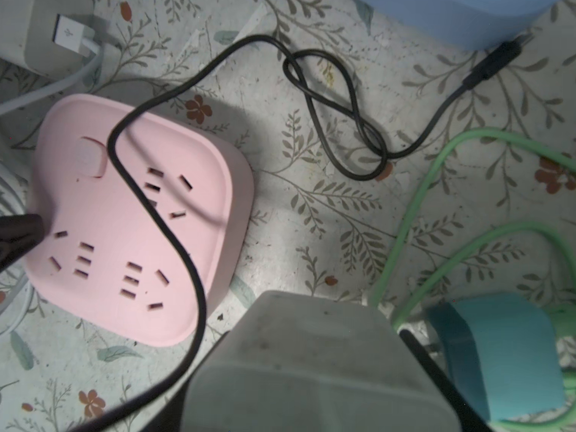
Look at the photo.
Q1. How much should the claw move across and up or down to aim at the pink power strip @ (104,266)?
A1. left by 9.7 cm, up by 0.8 cm

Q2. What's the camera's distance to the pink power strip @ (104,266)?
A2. roughly 11.8 cm

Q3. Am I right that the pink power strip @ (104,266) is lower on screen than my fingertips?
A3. no

